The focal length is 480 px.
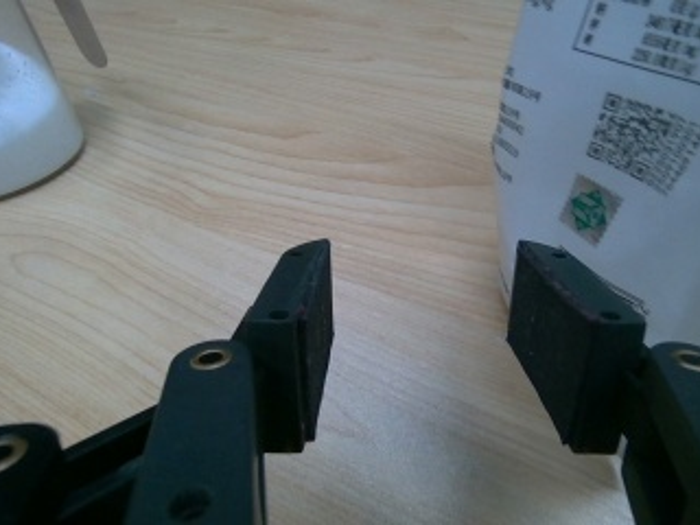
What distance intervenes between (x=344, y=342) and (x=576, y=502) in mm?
77

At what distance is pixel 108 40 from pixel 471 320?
0.333 m

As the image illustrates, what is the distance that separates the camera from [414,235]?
0.187m

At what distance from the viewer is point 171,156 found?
23.4 centimetres

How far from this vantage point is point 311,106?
0.869ft

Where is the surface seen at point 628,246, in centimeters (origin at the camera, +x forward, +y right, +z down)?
(9.7, 6.0, -0.4)

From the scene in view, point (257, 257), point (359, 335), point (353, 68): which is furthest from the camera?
point (353, 68)

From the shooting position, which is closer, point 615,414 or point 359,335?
point 615,414

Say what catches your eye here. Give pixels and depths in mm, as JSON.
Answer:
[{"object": "pouch", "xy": [677, 141], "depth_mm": 84}]

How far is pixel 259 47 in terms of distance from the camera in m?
0.327

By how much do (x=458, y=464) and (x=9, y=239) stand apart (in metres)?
0.188

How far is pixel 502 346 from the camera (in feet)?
0.484

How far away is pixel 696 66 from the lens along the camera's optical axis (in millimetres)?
78

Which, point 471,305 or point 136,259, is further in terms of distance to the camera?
point 136,259

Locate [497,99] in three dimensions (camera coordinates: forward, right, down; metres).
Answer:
(0.265, 0.084, -0.093)

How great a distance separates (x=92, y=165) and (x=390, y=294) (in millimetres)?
160

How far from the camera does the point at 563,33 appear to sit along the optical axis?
98mm

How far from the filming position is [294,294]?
0.083 meters
